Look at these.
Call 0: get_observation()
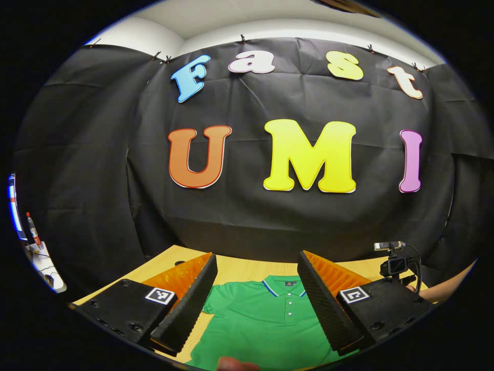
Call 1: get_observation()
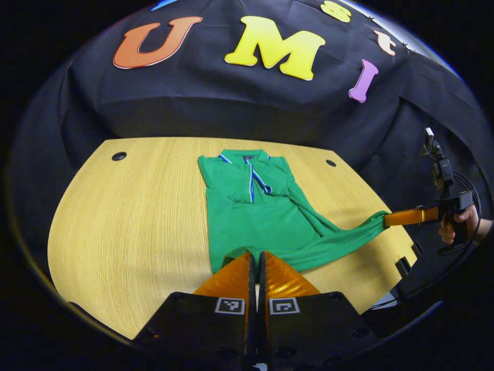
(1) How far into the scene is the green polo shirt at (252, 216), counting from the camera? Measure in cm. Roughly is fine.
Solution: 32 cm.
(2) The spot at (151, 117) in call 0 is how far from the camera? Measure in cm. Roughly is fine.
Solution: 67 cm.
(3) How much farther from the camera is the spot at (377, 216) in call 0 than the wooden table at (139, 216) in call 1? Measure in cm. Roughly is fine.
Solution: 19 cm.
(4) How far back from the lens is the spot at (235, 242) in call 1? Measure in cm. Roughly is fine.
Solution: 27 cm.
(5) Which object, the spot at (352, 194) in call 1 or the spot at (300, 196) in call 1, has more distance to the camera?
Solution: The spot at (352, 194) in call 1.
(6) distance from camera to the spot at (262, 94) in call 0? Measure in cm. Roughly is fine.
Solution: 56 cm.
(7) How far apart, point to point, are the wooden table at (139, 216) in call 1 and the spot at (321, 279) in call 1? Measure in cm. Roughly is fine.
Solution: 37 cm.
